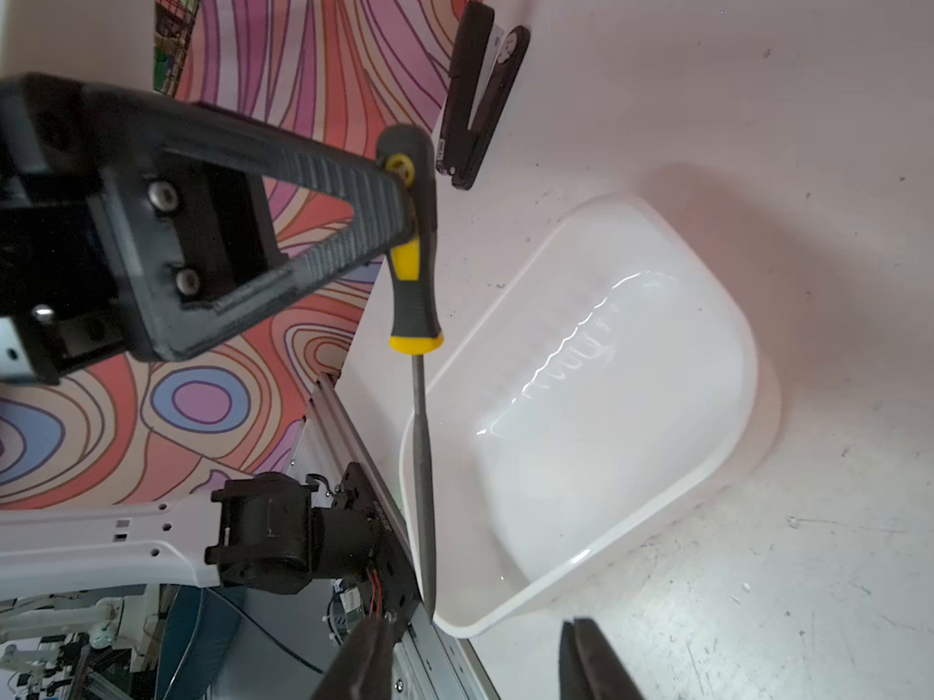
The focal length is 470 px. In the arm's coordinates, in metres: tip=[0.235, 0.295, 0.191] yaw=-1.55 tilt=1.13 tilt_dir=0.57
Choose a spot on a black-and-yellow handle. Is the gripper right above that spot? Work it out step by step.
Black-and-yellow handle: at (406, 157)
Spot straight below the gripper: (790, 625)
Offset right in the picture ≈ -0.010 m
Offset up in the picture ≈ 0.117 m
Picture right, in the arm's axes = (cos(yaw), sin(yaw)) = (cos(-1.55), sin(-1.55)) = (0.021, -1.000)
Picture up, in the arm's axes = (-sin(yaw), cos(yaw)) = (1.000, 0.021)
Move = offset right × picture right + offset up × picture up = -0.010 × (0.021, -1.000) + 0.117 × (1.000, 0.021) = (0.117, 0.012) m
Target = tip + move = (0.235, 0.295) + (0.117, 0.012) = (0.352, 0.307) m
Distance to move = √(0.117² + 0.012²) = 0.118 m
Lined up (within 0.02 m)? 0.118 ≥ 0.02, so no
